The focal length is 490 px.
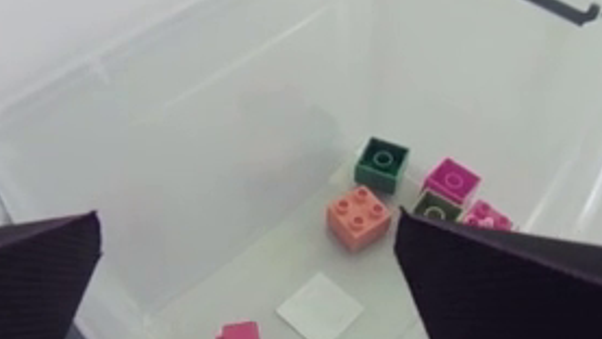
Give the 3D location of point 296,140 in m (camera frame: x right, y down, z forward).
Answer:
(-0.003, -0.019, 0.314)

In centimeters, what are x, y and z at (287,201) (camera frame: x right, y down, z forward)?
(-0.9, 2.2, 34.2)

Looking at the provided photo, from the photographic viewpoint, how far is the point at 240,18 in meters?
0.23

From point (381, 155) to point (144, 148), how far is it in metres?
0.18

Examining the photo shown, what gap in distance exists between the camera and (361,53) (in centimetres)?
32.4

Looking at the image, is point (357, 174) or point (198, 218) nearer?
point (198, 218)

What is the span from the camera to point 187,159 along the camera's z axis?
0.824 feet

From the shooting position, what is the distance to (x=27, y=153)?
17.8cm

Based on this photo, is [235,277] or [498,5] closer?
[498,5]

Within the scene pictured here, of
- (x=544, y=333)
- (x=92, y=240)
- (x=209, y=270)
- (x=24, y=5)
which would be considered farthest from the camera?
(x=24, y=5)

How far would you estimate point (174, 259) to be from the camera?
28.3 centimetres

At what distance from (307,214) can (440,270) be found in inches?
10.33

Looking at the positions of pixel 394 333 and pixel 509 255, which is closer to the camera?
pixel 509 255

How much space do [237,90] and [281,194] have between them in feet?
0.32

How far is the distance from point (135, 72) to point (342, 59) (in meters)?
0.15

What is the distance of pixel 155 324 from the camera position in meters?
0.29

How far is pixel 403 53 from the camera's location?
1.080ft

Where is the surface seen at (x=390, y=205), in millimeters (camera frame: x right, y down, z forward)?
(64, 26, 348)

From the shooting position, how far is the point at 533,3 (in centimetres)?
24.9

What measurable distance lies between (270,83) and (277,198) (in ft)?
0.29

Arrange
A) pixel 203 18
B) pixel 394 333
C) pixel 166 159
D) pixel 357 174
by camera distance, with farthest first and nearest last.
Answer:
pixel 357 174, pixel 394 333, pixel 166 159, pixel 203 18

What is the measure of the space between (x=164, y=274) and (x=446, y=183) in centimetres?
19.6

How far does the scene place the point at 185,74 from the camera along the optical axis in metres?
0.23
